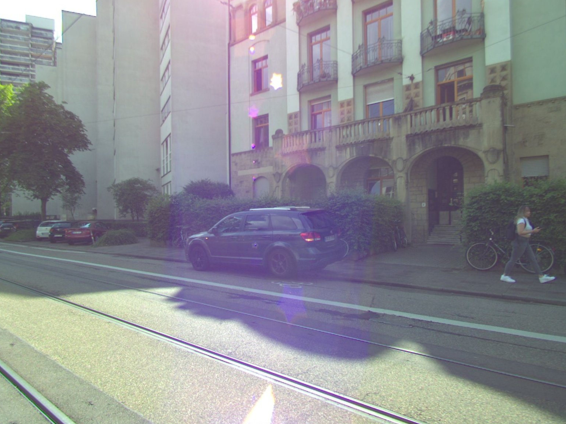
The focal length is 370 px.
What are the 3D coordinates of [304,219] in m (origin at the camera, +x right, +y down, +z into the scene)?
(0.47, 0.17, 8.50)

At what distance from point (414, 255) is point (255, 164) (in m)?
12.2

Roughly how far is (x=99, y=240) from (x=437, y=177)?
1784 centimetres

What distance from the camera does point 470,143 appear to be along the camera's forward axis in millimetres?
13482

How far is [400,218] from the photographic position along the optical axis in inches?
568

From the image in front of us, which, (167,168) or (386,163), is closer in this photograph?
(386,163)

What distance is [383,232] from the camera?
13059 millimetres

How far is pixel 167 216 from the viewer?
697 inches

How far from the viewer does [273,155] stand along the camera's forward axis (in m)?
18.7

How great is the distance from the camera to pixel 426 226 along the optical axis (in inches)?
623

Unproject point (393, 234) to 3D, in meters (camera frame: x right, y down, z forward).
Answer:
(3.91, 0.79, 13.56)

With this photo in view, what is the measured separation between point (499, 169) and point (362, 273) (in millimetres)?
6891

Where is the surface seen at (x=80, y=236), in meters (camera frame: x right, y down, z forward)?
(-11.86, 1.40, 20.54)

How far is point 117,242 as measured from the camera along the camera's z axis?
66.4ft

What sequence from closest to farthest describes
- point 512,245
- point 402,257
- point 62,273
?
1. point 512,245
2. point 62,273
3. point 402,257

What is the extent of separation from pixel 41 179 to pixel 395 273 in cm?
2664

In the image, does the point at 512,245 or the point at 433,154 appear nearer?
the point at 512,245

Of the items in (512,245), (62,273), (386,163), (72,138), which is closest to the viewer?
(512,245)

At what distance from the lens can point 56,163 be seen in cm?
2675

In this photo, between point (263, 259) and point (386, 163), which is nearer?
point (263, 259)

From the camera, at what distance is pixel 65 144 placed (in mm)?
30174

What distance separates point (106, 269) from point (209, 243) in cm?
341

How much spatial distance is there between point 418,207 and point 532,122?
191 inches
